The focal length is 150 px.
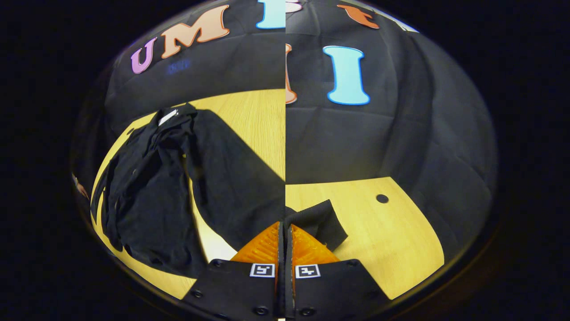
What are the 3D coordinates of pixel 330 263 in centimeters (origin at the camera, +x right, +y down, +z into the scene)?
(2.6, 5.4, 6.3)

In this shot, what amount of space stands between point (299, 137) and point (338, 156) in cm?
17.1

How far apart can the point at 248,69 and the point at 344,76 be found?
34.0 cm

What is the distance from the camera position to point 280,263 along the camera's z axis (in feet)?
0.241

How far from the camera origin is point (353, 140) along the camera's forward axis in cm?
49.9

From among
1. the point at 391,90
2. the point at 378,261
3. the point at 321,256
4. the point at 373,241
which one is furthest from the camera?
the point at 391,90

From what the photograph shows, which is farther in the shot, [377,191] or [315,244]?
[377,191]

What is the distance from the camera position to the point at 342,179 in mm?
593

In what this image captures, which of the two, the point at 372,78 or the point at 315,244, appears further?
the point at 372,78

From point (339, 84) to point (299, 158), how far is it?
1.136 ft

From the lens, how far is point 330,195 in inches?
19.12

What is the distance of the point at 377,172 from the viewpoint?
577 millimetres

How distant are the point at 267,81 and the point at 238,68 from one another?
126 mm

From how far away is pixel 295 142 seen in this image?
52.2cm

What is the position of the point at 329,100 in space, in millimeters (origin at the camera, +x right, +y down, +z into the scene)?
(161, -287, 427)

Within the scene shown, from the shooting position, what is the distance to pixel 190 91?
39.8 cm

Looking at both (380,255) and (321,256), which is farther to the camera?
(380,255)

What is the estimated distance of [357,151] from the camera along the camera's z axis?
0.522 metres

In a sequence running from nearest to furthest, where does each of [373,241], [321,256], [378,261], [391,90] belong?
[321,256] < [378,261] < [373,241] < [391,90]

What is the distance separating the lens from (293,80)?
403mm

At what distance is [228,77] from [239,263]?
594mm

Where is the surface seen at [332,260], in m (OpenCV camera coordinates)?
(0.030, 0.059, 0.070)

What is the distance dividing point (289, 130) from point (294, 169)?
17.5 cm
